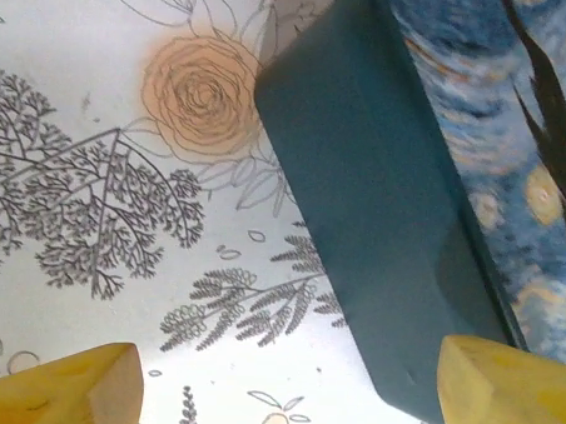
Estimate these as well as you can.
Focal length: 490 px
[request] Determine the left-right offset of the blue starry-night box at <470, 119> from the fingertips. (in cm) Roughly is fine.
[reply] Right by 3 centimeters
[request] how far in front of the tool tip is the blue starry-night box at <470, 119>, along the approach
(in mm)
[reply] 21 millimeters
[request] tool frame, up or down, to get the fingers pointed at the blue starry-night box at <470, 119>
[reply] Up
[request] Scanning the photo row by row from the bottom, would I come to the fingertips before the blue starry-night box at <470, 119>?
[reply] Yes
